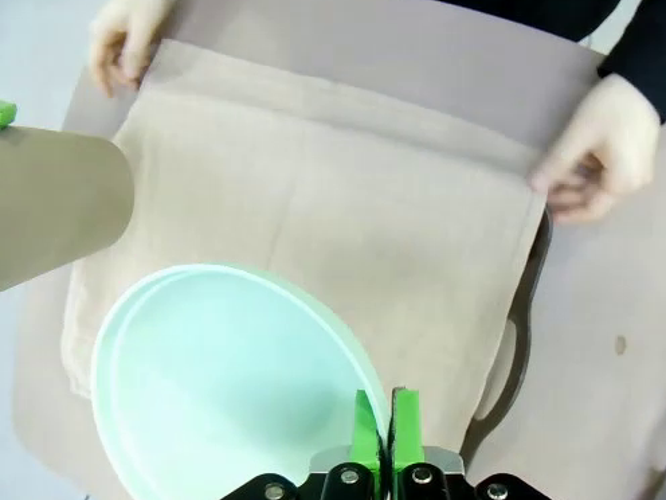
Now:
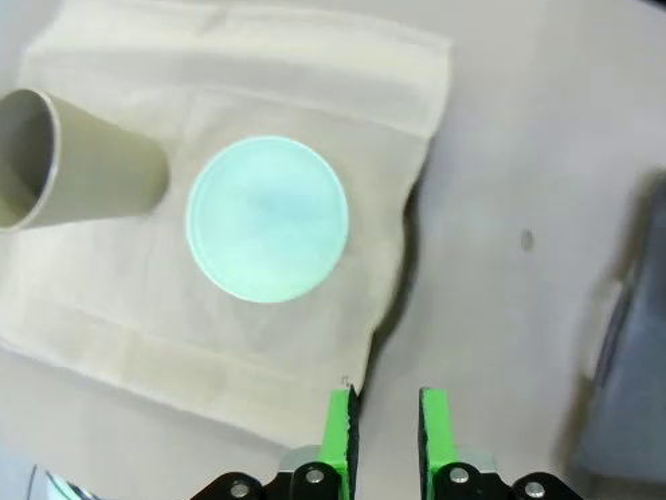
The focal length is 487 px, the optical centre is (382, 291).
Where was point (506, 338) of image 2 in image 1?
[591, 432]
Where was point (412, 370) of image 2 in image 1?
[504, 457]
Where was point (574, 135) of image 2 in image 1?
out of view
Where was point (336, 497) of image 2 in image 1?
on the gripper
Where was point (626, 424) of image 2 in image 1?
out of view
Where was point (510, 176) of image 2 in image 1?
[612, 286]
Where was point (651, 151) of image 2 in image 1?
out of view
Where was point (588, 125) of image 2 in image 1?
out of view
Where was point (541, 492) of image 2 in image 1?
on the gripper
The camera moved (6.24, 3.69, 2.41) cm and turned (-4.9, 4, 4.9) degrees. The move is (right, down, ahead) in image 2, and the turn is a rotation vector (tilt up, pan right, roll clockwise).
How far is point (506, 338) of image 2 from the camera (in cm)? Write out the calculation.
Same point in image 1: (591, 432)
Lens distortion: too large to triangulate
Depth by eye ~ 38.0 cm
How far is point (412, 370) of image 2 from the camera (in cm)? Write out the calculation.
Same point in image 1: (504, 457)
Lens distortion: too large to triangulate
Depth by eye ~ 38.8 cm
